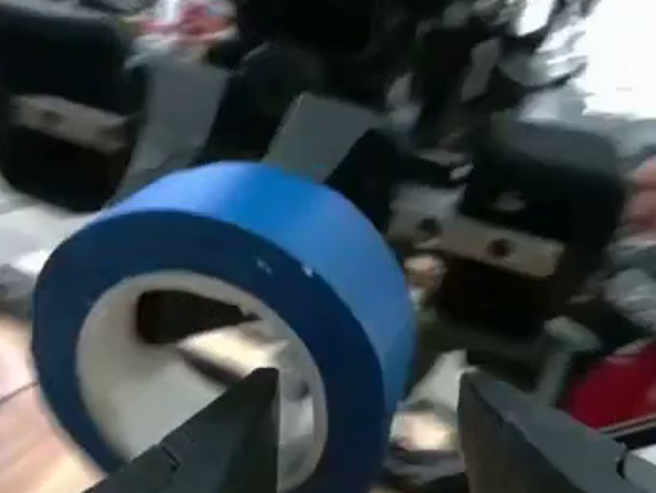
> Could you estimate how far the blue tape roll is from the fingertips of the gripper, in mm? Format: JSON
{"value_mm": 44}
